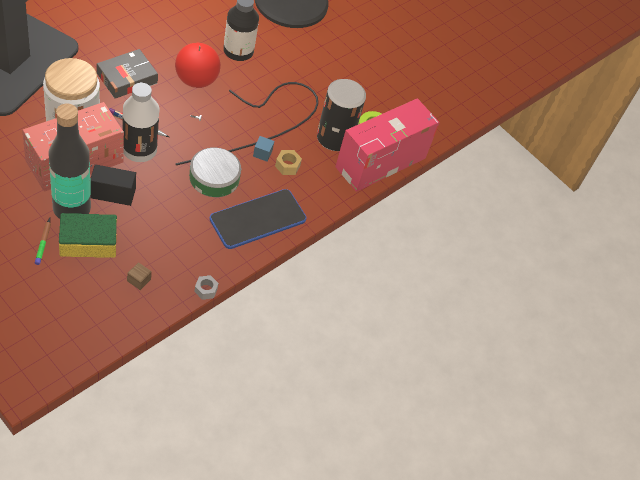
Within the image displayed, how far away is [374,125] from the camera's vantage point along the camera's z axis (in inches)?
68.28

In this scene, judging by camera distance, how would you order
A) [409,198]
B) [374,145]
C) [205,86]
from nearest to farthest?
[374,145] < [205,86] < [409,198]

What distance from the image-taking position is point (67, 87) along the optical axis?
5.439 ft

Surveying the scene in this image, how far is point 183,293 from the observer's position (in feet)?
5.26

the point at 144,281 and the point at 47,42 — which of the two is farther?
the point at 47,42

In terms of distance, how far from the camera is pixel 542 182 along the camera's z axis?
2.76m

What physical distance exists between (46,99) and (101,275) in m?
0.32

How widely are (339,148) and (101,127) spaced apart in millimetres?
415

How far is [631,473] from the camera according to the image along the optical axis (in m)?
2.31

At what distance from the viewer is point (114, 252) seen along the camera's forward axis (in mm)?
1605

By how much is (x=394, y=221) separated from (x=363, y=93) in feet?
2.93

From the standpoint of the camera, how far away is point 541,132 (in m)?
2.75

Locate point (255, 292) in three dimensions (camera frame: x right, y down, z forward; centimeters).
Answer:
(-15.1, 12.3, 241.5)

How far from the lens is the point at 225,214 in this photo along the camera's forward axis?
1.69 meters

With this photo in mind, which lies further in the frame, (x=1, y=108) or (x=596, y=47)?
(x=596, y=47)

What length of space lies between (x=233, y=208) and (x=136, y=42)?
0.41 m

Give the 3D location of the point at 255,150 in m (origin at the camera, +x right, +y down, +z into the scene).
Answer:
(-0.111, -0.153, 1.767)
